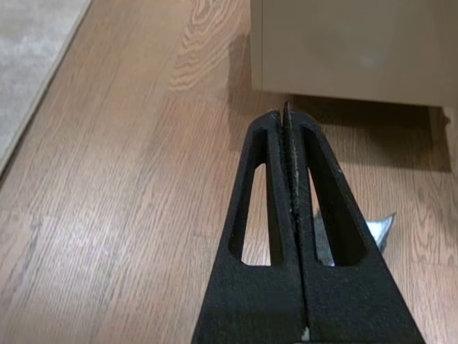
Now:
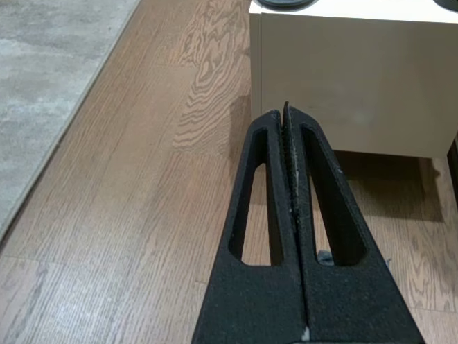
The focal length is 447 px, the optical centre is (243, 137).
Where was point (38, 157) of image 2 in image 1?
[26, 104]
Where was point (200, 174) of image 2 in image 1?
[197, 121]
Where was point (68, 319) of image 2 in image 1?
[65, 273]
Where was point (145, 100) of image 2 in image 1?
[138, 39]
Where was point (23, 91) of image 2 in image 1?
[6, 30]
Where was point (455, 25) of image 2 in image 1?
out of view
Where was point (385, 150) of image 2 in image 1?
[395, 98]
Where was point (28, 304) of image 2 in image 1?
[23, 258]
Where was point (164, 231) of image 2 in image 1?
[161, 183]
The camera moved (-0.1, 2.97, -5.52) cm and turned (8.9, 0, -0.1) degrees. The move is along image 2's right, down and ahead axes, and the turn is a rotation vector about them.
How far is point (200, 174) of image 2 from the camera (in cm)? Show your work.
Same point in image 1: (197, 121)
Lens distortion: small
Without the rotation = (197, 121) rotated by (-8.9, 0, 0.1) degrees = (197, 191)
Disparity in y = 191 - 174 = 17 px
Pixels from centre = 191 - 137 = 54 px
Depth = (focal length * move down - pixels from centre * move ahead) / disparity = (447 * 2.97 - 54 * (-5.52)) / 17 = (1327.59 - (-298.08)) / 17 = 1625.67 / 17 = 95.6 cm
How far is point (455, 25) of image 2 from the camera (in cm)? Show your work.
Same point in image 1: out of view, so can't triangulate
Depth ≈ 66.0 cm
